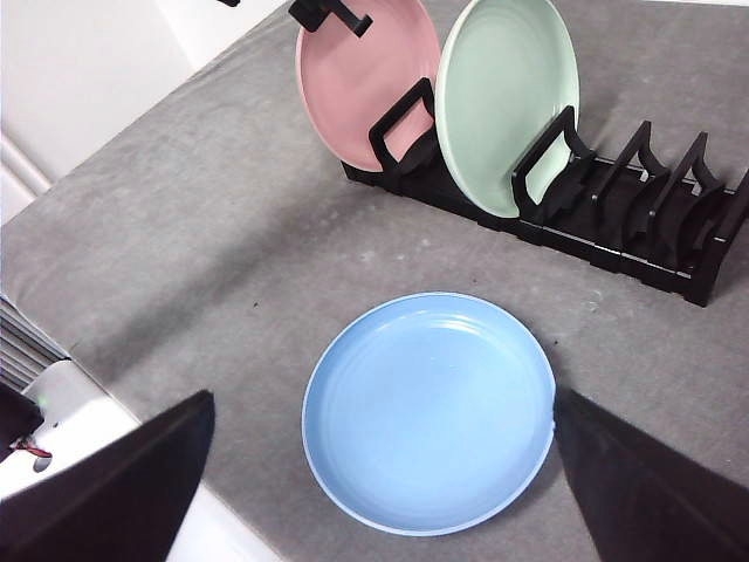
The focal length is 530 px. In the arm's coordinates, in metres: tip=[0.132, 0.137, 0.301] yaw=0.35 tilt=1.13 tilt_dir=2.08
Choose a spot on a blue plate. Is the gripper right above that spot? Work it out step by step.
Blue plate: pixel (427, 410)
Spot straight below the gripper: below the picture
Gap right in the picture ≈ -0.050 m
Gap up in the picture ≈ 0.146 m
Picture right, in the arm's axes = (cos(yaw), sin(yaw)) = (cos(0.35), sin(0.35)) = (0.939, 0.343)
Picture up, in the arm's axes = (-sin(yaw), cos(yaw)) = (-0.343, 0.939)
Move = gap right × picture right + gap up × picture up = -0.050 × (0.939, 0.343) + 0.146 × (-0.343, 0.939) = (-0.097, 0.120) m
New position = tip + move = (0.132, 0.137) + (-0.097, 0.120) = (0.035, 0.257) m
Length of the move = √((-0.097)² + 0.120²) = 0.154 m
Lined up (within 0.02 m)? 0.154 ≥ 0.02, so no
